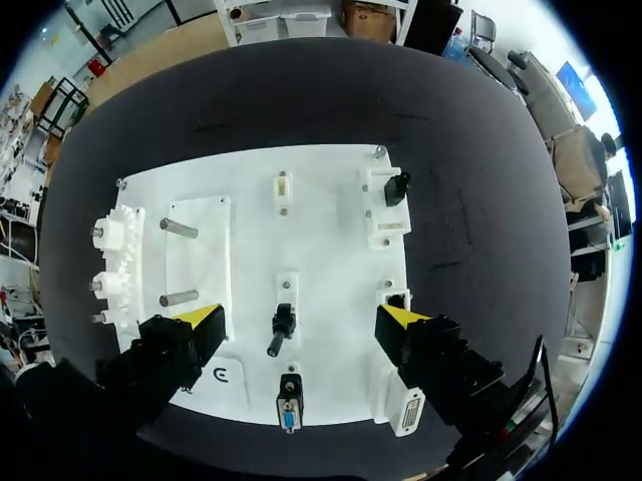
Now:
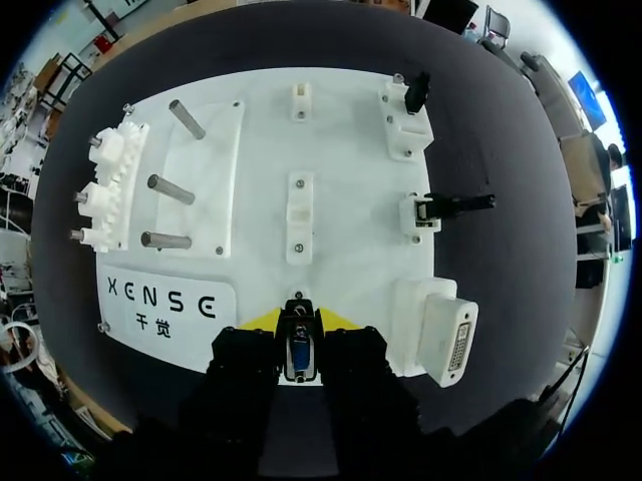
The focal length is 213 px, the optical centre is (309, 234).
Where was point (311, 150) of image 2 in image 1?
[295, 249]
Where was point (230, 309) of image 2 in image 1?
[239, 376]
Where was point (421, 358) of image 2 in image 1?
[387, 412]
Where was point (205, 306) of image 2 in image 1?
[219, 374]
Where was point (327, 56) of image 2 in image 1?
[309, 125]
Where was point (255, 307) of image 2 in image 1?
[259, 375]
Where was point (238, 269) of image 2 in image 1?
[242, 349]
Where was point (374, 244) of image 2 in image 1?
[352, 327]
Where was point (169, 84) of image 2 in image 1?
[156, 161]
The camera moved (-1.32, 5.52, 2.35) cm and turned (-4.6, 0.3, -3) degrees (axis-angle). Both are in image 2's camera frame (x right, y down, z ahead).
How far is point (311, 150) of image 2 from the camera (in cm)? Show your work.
Same point in image 1: (295, 249)
Lens distortion: small
Corrected for the turn = (295, 249) rotated by (4.6, -0.3, 3) degrees = (294, 231)
Shift in y = 231 − 150 = 81 px
Pixels from centre = 231 − 234 = -3 px
Depth = (focal length × move down − pixels from centre × move ahead) / shift = (213 × 5.52 − (-3) × 2.35) / 81 = (1175.76 − (-7.05)) / 81 = 1182.81 / 81 = 14.6 cm
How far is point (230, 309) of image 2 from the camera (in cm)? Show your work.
Same point in image 1: (239, 376)
Lens distortion: too large to triangulate
Depth ≈ 12.8 cm
